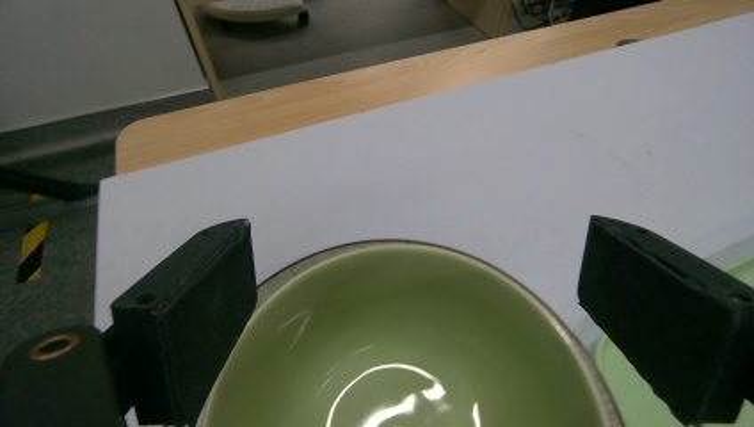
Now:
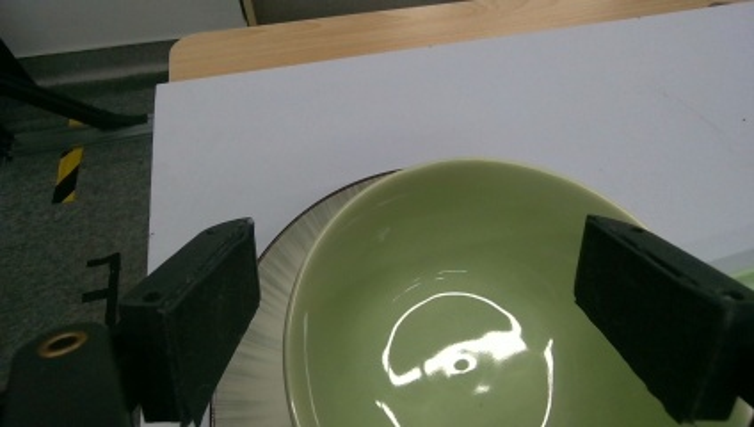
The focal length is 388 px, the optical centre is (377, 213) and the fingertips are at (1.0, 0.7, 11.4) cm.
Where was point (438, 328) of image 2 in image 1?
[372, 398]
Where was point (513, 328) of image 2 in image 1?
[440, 393]
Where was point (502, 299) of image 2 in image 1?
[429, 365]
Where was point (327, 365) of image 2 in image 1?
out of view
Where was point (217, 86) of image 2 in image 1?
[160, 174]
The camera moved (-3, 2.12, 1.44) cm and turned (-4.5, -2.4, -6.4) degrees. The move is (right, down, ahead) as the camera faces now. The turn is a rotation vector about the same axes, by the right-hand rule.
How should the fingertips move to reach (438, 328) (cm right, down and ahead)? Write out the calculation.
In image 1: (372, 398)
Lens distortion: small
Corrected for the turn = (372, 398) rotated by (4.5, 2.4, 6.4) degrees = (370, 361)
Shift in x = 370 - 438 = -68 px
Pixels from centre = 370 - 377 = -7 px
Depth = (focal length · move right - pixels from centre · move ahead) / shift = (388 · (-3) - (-7) · 1.44) / (-68) = (-1164 - (-10.08)) / (-68) = -1153.92 / (-68) = 17.0 cm
Right of the camera = (x - centre x) · depth / focal length = (438 - 377) · 17.0 / 388 = 2.7 cm
Down from the camera = (y - centre y) · depth / focal length = (328 - 213) · 17.0 / 388 = 5.0 cm
From the fingertips = (right, down, depth) - fingertips = (2.7, 5.0, 17.0) - (1.0, 0.7, 11.4) = (1.7, 4.3, 5.6) cm
Is that point where the fingertips would close? no
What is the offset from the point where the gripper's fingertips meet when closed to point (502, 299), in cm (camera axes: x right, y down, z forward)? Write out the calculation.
In image 1: (429, 365)
Lens distortion: small
Corrected for the turn = (429, 365) rotated by (4.5, 2.4, 6.4) degrees = (429, 337)
Shift in x = 429 - 502 = -73 px
Pixels from centre = 429 - 377 = 52 px
Depth = (focal length · move right - pixels from centre · move ahead) / shift = (388 · (-3) - 52 · 1.44) / (-73) = (-1164 - 74.88) / (-73) = -1238.88 / (-73) = 17.0 cm
Right of the camera = (x - centre x) · depth / focal length = (502 - 377) · 17.0 / 388 = 5.5 cm
Down from the camera = (y - centre y) · depth / focal length = (299 - 213) · 17.0 / 388 = 3.8 cm
From the fingertips = (right, down, depth) - fingertips = (5.5, 3.8, 17.0) - (1.0, 0.7, 11.4) = (4.5, 3.1, 5.6) cm
Is that point where the fingertips would close? no
